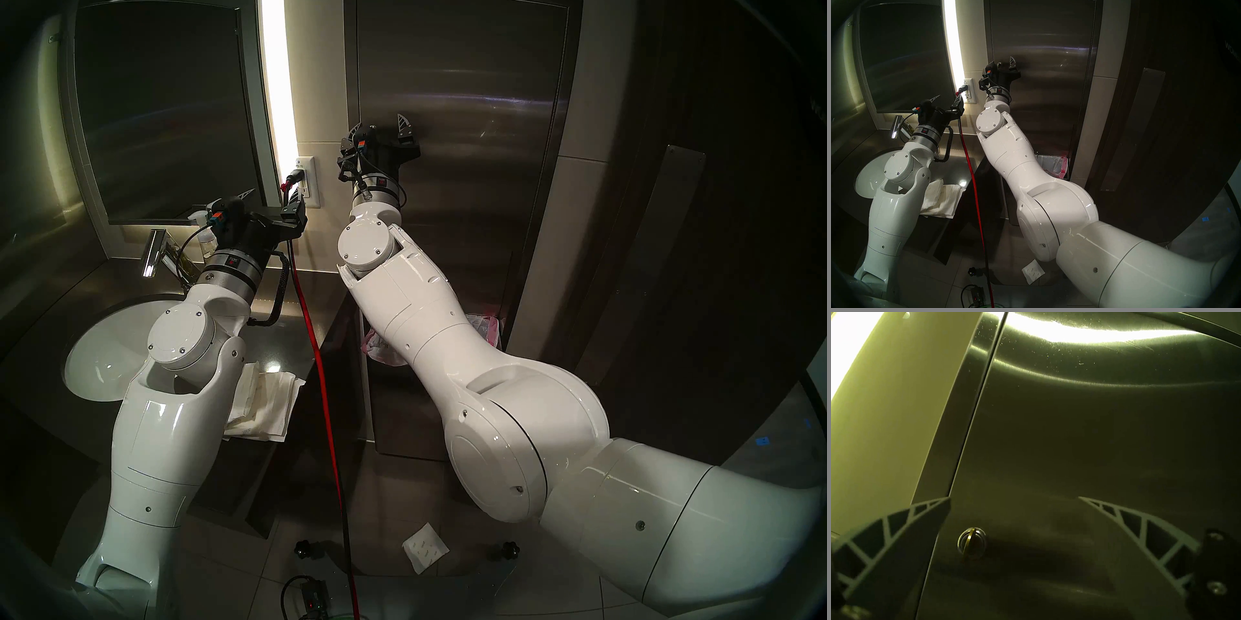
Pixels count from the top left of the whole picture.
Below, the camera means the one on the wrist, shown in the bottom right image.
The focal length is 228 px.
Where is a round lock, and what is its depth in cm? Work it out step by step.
Pixel: (972, 542)
Opposite edges: (971, 527), (971, 559)
Size in the image = 559 - 527 = 32 px
Real size ≈ 2.1 cm
Distance from the camera = focal length × real size / size in the image = 228 × 2.1 / 32 = 15.0 cm
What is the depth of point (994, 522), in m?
0.16
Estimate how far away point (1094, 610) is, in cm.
13.4
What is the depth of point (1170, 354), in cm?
21.0
